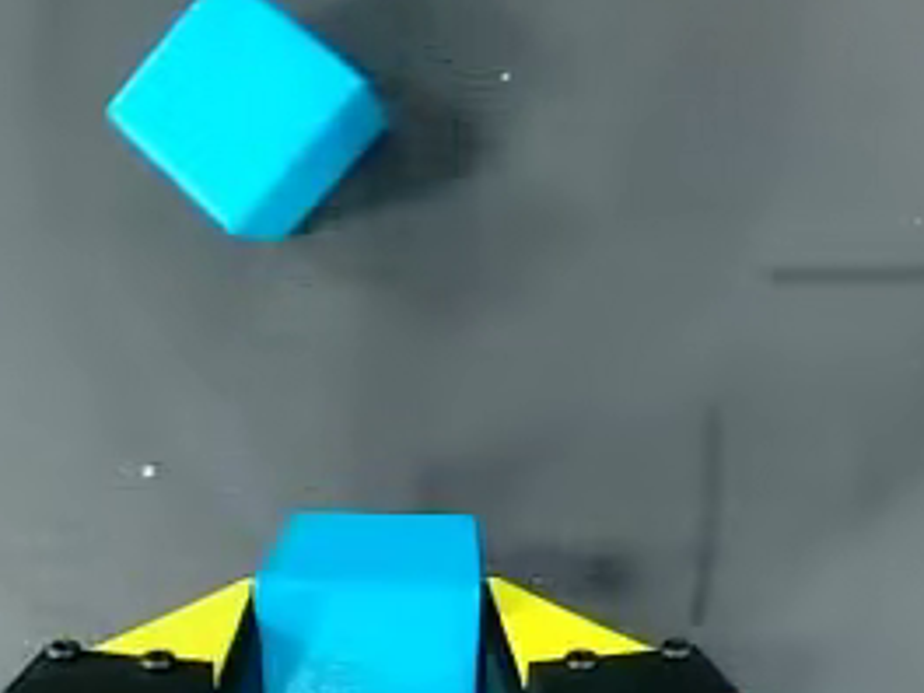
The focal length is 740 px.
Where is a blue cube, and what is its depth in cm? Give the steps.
Position in the image: (246, 110)
Edges: (182, 186), (314, 37)
Size in the image = √((314 - 182)² + (186 - 37)²) = 199 px
Real size ≈ 2.9 cm
Depth = focal length · real size / size in the image = 740 · 2.9 / 199 = 10.8 cm
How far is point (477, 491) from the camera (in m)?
0.134
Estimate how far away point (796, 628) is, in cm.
12.8
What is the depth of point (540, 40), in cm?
12.7
